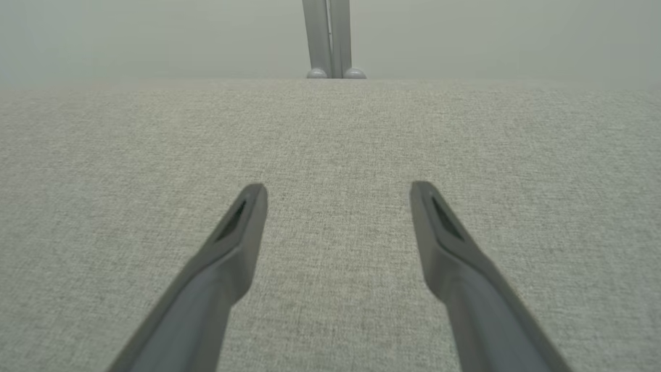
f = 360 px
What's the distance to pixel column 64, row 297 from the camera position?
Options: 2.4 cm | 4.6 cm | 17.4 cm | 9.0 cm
17.4 cm
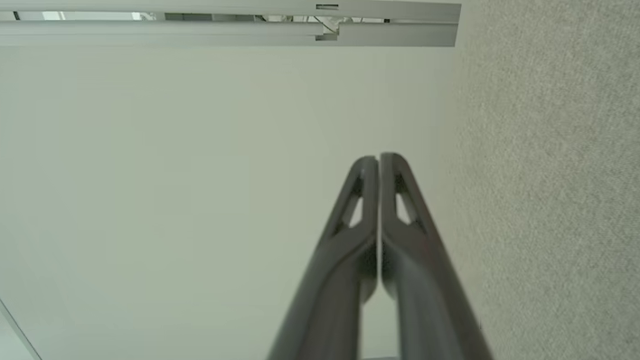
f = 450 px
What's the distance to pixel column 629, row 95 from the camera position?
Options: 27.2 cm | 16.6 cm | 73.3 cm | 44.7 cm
16.6 cm
